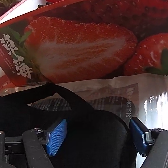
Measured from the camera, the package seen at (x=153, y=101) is 19.0 cm away.
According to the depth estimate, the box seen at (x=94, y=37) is 20.5 cm from the camera.
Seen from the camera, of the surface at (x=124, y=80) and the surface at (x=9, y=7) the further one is the surface at (x=9, y=7).
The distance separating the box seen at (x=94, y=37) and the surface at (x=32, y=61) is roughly 11.3 cm.
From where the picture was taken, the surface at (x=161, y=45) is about 18.5 cm away.
